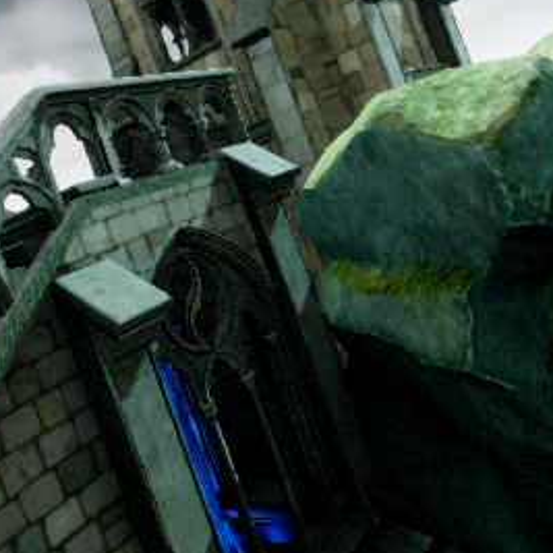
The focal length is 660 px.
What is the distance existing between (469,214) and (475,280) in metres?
0.51

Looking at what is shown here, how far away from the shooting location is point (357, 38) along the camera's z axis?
40.8 feet

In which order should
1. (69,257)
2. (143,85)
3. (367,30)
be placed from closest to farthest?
1. (69,257)
2. (143,85)
3. (367,30)

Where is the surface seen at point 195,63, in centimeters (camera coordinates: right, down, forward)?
(-177, -467, 1393)

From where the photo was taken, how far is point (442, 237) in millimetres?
5419

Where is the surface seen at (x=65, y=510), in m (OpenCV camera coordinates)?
(-2.03, 2.19, 6.79)

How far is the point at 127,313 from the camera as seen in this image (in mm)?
6592

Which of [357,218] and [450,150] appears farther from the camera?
[357,218]

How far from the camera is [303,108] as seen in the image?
12362 mm

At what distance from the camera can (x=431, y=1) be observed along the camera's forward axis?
15.3m

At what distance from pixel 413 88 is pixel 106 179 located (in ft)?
13.0

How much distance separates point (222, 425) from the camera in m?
12.1

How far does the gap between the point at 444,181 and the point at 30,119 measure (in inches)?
180

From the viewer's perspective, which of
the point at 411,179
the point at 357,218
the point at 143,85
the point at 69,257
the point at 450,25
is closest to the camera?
the point at 411,179

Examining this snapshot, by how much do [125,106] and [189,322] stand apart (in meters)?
2.83

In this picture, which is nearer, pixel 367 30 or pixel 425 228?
pixel 425 228

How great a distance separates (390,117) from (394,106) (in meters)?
0.12

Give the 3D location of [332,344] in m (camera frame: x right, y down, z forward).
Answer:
(0.81, 0.94, 9.96)

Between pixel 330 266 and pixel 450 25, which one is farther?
pixel 450 25

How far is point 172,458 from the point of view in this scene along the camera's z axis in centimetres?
735

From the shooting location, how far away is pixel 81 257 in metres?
7.15

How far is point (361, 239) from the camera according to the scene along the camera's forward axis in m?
6.70

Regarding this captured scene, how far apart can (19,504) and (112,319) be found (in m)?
1.82
